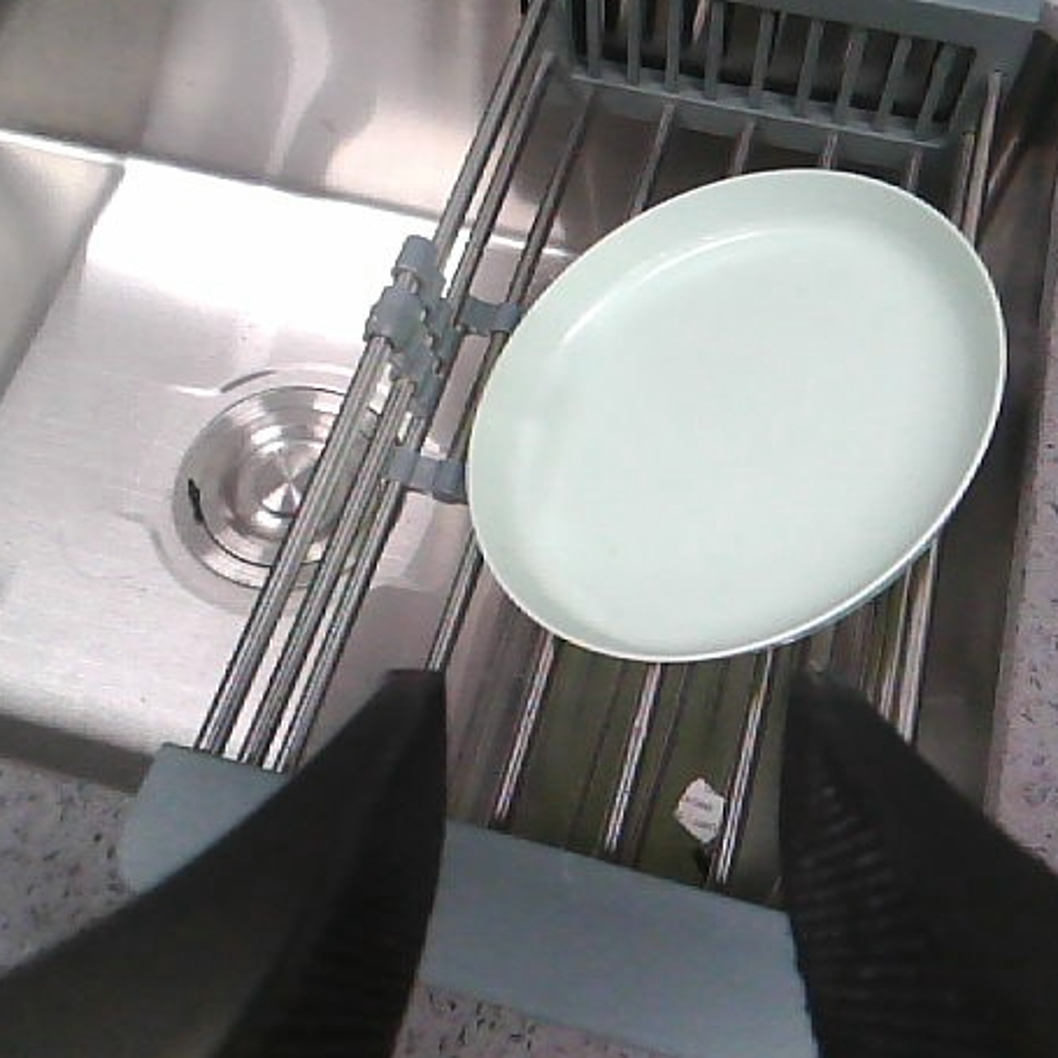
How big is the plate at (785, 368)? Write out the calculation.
Actual span ≈ 17.8 cm
Endpoints: (535, 618), (940, 214)
Span in pixels = √((940 - 535)² + (618 - 214)²) = 572 px
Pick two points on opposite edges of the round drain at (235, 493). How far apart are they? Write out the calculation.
Actual span ≈ 9.5 cm
Endpoints: (202, 560), (289, 388)
Span in pixels = √((289 - 202)² + (560 - 388)²) = 193 px
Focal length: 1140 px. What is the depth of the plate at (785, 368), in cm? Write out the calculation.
Depth = focal length × actual span / span in pixels = 1140 × 17.8 / 572 = 35.5 cm
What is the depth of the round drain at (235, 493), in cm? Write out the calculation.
Depth = focal length × actual span / span in pixels = 1140 × 9.5 / 193 = 56.1 cm
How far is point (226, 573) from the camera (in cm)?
52.1
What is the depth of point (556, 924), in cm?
26.5
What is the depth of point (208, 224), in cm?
60.7
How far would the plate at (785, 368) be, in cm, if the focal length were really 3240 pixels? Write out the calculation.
Depth = focal length × actual span / span in pixels = 3240 × 17.8 / 572 = 100.8 cm
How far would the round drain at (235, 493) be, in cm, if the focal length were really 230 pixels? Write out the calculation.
Depth = focal length × actual span / span in pixels = 230 × 9.5 / 193 = 11.3 cm
